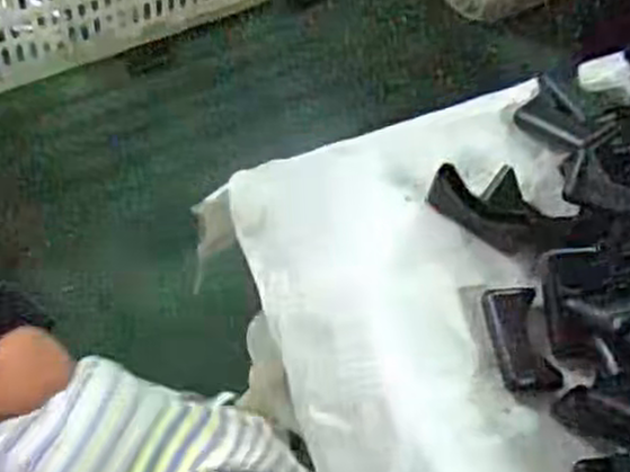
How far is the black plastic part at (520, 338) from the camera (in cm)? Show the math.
Opposite edges: (502, 288), (537, 395)
True span ≈ 5.9 cm
Span in the image = √((537 - 502)² + (395 - 288)²) = 113 px
Focal length ≈ 860 px
Depth = focal length · true span / span in the image = 860 · 5.9 / 113 = 44.9 cm
